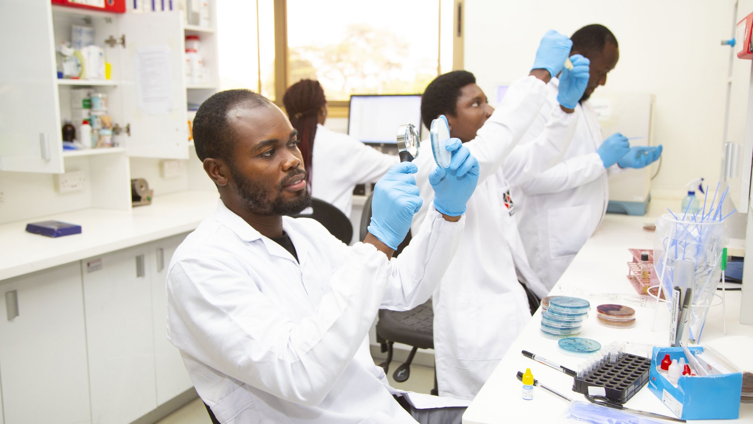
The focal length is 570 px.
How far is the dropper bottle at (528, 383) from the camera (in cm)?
97.2
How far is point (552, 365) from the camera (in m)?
1.092
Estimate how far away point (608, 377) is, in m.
0.985
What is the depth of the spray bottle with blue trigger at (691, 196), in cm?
234.0
